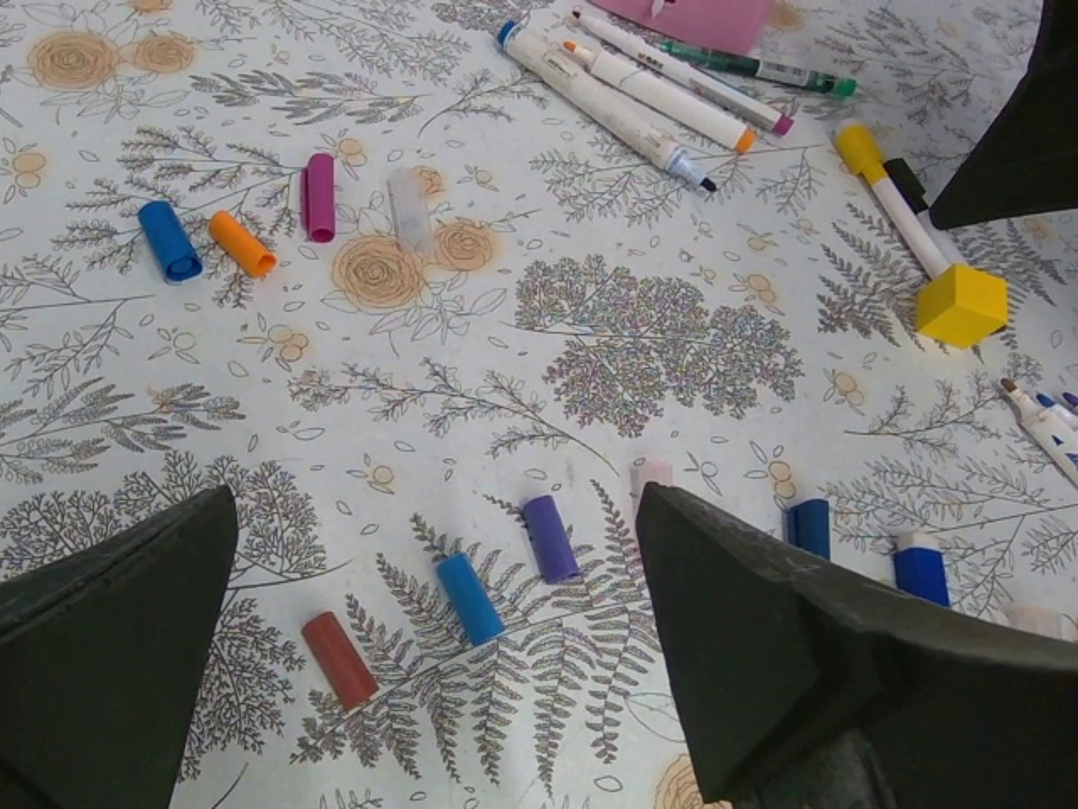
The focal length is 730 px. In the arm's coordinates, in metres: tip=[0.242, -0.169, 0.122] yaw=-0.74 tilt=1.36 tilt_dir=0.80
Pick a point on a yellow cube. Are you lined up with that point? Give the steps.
Yellow cube: at (964, 299)
Spot straight below the gripper: (384, 618)
Error right in the picture ≈ 0.252 m
Error up in the picture ≈ 0.142 m
Picture right, in the arm's axes = (cos(yaw), sin(yaw)) = (cos(-0.74), sin(-0.74)) = (0.738, -0.674)
Picture up, in the arm's axes = (-sin(yaw), cos(yaw)) = (0.674, 0.738)
Move = error right × picture right + error up × picture up = 0.252 × (0.738, -0.674) + 0.142 × (0.674, 0.738) = (0.282, -0.065) m
New position = tip + move = (0.242, -0.169) + (0.282, -0.065) = (0.524, -0.234) m
Length of the move = √(0.282² + (-0.065)²) = 0.289 m
Lined up (within 0.02 m)? 0.289 ≥ 0.02, so no
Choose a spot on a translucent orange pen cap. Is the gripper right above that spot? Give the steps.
Translucent orange pen cap: at (229, 235)
Spot straight below the gripper: (384, 618)
Error right in the picture ≈ -0.071 m
Error up in the picture ≈ 0.149 m
Picture right, in the arm's axes = (cos(yaw), sin(yaw)) = (cos(-0.74), sin(-0.74)) = (0.738, -0.674)
Picture up, in the arm's axes = (-sin(yaw), cos(yaw)) = (0.674, 0.738)
Move = error right × picture right + error up × picture up = -0.071 × (0.738, -0.674) + 0.149 × (0.674, 0.738) = (0.048, 0.158) m
New position = tip + move = (0.242, -0.169) + (0.048, 0.158) = (0.290, -0.011) m
Length of the move = √(0.048² + 0.158²) = 0.165 m
Lined up (within 0.02 m)? 0.165 ≥ 0.02, so no
